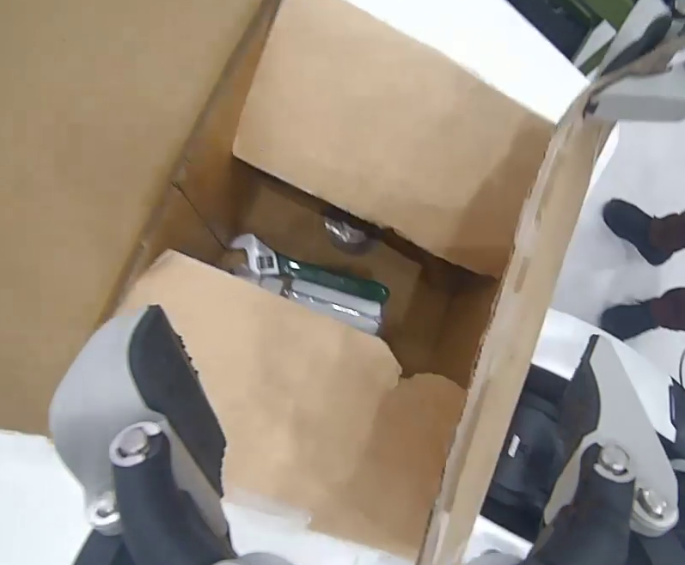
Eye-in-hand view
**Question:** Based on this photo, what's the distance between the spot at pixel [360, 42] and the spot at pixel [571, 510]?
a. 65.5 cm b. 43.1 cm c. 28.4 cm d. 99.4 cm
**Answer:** c

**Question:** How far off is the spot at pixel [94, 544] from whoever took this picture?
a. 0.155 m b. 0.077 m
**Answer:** b

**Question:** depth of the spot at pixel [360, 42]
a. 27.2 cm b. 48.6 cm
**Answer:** a

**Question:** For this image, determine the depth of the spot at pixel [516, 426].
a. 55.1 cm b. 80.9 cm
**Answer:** b

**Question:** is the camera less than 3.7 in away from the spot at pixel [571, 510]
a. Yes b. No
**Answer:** a

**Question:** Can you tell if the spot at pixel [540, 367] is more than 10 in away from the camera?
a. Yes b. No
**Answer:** a

